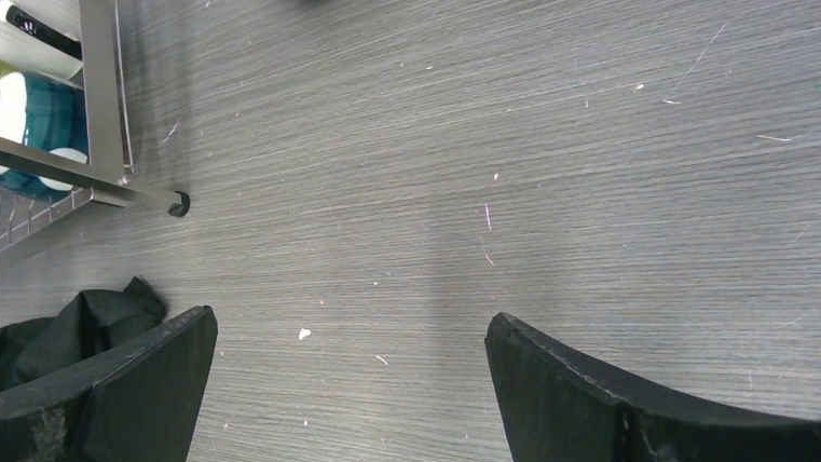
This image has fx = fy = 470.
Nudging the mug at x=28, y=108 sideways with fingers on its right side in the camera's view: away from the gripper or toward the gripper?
Away from the gripper.
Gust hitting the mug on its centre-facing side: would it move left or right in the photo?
Left.
